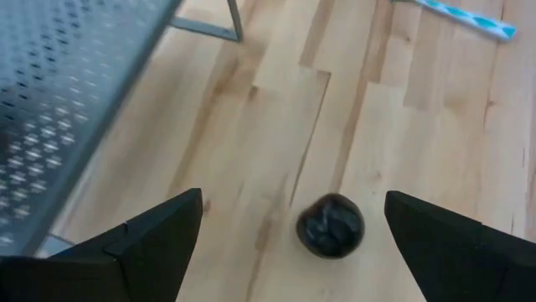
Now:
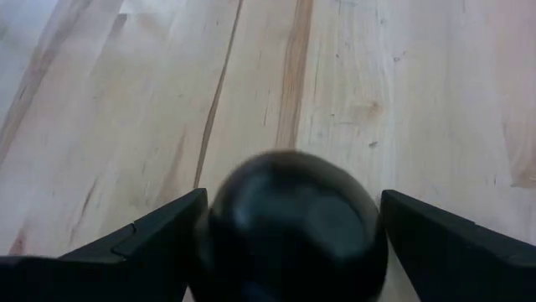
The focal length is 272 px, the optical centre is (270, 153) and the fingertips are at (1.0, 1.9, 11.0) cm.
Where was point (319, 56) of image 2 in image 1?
[358, 143]
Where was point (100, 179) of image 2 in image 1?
[246, 182]
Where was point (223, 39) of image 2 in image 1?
[310, 121]
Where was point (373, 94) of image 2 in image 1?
[379, 168]
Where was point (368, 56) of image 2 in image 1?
[380, 149]
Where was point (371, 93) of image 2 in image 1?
[378, 168]
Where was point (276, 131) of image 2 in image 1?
[333, 175]
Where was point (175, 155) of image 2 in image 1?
[283, 178]
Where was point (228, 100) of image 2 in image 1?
[312, 155]
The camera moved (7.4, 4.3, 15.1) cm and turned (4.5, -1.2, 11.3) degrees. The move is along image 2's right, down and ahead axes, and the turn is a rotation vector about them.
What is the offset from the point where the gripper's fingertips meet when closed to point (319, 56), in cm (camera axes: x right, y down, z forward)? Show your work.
Same point in image 1: (358, 143)
Lens distortion: small
Without the rotation = (358, 143) rotated by (-4.5, 1.2, -11.3) degrees = (363, 147)
Shift in y = 147 - 56 = 91 px
Pixels from centre = 147 - 153 = -6 px
Depth = (focal length × move down - pixels from centre × move ahead) / shift = (272 × 4.3 - (-6) × 15.1) / 91 = (1169.6 - (-90.6)) / 91 = 1260.2 / 91 = 13.8 cm
Right of the camera = (x - centre x) × depth / focal length = (319 - 270) × 13.8 / 272 = 2.5 cm
Down from the camera = (y - centre y) × depth / focal length = (56 - 153) × 13.8 / 272 = -4.9 cm
Offset = (right, down, depth) - fingertips = (2.5, -4.9, 13.8) - (1.0, 1.9, 11.0) = (1.5, -6.8, 2.8) cm
Would the fingertips close on that exact spot? no
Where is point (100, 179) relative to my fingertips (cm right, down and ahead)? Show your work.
Same point in image 1: (246, 182)
Lens distortion: small
Without the rotation = (246, 182) rotated by (-4.5, 1.2, -11.3) degrees = (260, 207)
Shift in x = 260 - 100 = 160 px
Pixels from centre = 260 - 270 = -10 px
Depth = (focal length × move right - pixels from centre × move ahead) / shift = (272 × 7.4 - (-10) × 15.1) / 160 = (2012.8 - (-151)) / 160 = 2163.8 / 160 = 13.5 cm
Right of the camera = (x - centre x) × depth / focal length = (100 - 270) × 13.5 / 272 = -8.4 cm
Down from the camera = (y - centre y) × depth / focal length = (179 - 153) × 13.5 / 272 = 1.3 cm
Offset = (right, down, depth) - fingertips = (-8.4, 1.3, 13.5) - (1.0, 1.9, 11.0) = (-9.4, -0.6, 2.5) cm
Would the fingertips close on that exact spot? no
